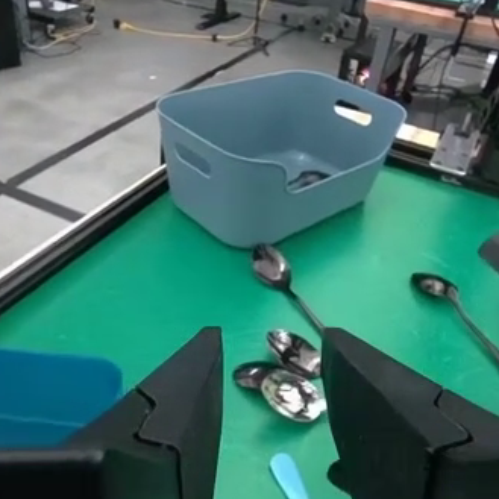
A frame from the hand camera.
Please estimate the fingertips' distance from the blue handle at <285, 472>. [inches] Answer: 10.3
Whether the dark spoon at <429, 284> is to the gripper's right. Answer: Yes
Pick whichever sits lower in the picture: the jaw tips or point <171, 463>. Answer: Point <171, 463>
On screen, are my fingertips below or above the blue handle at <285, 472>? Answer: Above
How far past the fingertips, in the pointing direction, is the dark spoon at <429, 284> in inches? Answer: 14.5
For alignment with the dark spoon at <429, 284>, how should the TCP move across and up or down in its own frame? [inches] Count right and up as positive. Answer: [7.7, -5.3]
